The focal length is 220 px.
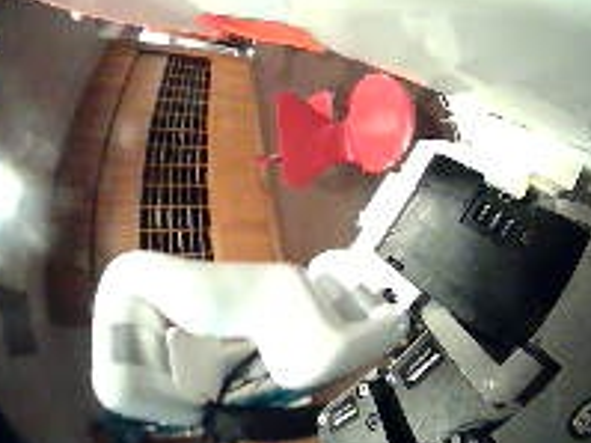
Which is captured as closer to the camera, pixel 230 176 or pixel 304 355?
pixel 304 355

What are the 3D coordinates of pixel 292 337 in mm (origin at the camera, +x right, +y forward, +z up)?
(-6, 219, -115)

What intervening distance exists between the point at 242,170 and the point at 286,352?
3.134 m

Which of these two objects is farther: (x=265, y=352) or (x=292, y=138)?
(x=292, y=138)

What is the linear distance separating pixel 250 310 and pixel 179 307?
70mm

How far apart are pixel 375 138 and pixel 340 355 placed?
1.025 metres

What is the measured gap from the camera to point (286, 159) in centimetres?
101.0

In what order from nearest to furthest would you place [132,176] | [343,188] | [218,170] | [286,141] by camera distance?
[286,141]
[343,188]
[132,176]
[218,170]

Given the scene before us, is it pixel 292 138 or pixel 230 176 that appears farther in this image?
pixel 230 176

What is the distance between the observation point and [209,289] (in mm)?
223

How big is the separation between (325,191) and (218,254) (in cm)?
156.7

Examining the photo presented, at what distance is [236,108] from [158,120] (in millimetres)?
1228

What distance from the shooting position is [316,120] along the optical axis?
1.109m

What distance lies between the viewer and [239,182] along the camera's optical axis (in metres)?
3.090

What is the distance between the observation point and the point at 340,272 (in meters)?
0.320

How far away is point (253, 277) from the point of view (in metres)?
0.250

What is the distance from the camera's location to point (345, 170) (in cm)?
172.6

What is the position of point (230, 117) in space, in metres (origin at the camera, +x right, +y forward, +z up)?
(-1.080, 3.285, 1.579)

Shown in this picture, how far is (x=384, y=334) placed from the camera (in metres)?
0.248

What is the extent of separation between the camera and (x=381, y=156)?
0.964 meters

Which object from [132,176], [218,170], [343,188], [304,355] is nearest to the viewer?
[304,355]

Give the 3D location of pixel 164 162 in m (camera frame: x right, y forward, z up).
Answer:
(-1.761, 2.764, 0.703)

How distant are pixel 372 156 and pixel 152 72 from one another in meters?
3.796
